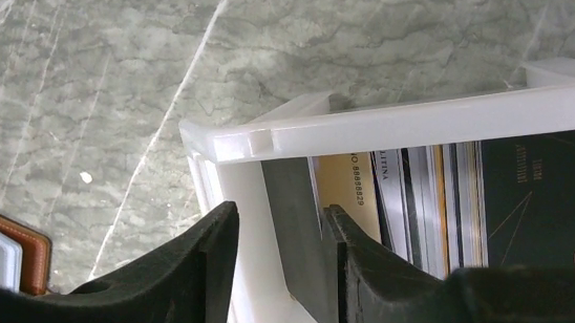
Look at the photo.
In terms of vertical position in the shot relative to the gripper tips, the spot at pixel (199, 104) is further up.
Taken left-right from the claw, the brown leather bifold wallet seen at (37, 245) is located 16 centimeters to the left.
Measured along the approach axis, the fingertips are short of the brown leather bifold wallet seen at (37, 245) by 4 centimeters.
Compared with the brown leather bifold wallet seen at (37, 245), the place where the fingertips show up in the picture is higher.
